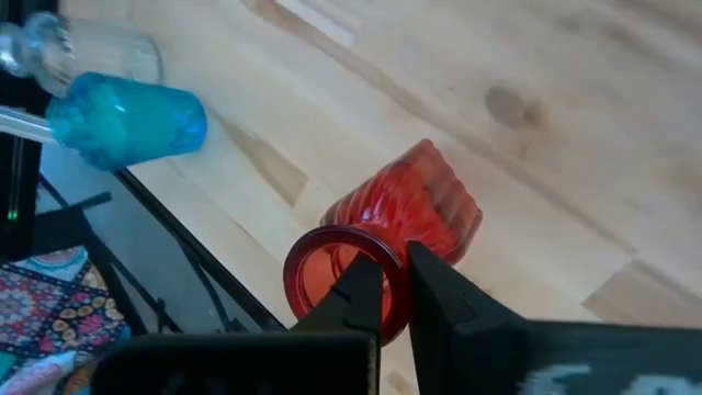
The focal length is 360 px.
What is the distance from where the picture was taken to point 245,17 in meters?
0.273

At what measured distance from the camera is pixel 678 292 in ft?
0.603

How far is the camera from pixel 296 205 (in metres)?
0.287

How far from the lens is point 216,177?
0.322m

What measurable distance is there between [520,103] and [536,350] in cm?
18.8

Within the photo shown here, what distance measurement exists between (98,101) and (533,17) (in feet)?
0.920

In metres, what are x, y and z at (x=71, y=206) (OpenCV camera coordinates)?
(-1.701, 0.052, 2.089)

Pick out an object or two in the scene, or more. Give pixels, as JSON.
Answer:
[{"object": "red vase", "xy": [399, 236]}]

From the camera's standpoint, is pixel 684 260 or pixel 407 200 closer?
pixel 407 200

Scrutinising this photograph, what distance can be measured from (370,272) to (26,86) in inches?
20.32

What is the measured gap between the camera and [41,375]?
4.946ft

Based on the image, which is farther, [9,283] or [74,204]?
[74,204]

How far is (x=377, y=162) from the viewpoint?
247mm

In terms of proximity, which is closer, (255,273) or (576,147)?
(576,147)

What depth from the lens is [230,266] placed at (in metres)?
0.337

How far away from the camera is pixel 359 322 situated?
0.061 metres

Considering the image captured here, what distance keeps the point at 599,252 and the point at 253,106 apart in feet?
0.848

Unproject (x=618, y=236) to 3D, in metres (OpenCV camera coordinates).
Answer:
(0.141, 0.021, 0.191)
